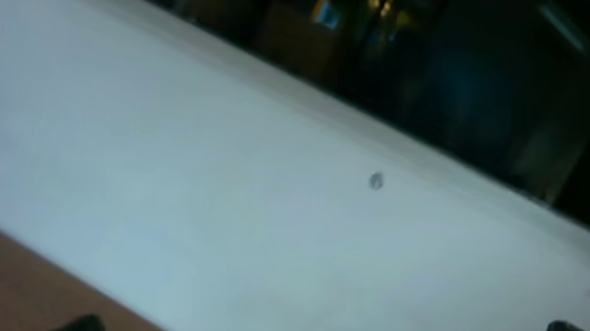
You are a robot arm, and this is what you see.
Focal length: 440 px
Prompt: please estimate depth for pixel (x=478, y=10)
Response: 512 mm

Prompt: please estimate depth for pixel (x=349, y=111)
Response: 534 mm

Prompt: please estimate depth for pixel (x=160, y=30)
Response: 574 mm

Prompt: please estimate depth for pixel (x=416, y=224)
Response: 517 mm

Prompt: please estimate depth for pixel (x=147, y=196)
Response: 611 mm

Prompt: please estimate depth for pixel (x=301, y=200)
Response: 552 mm

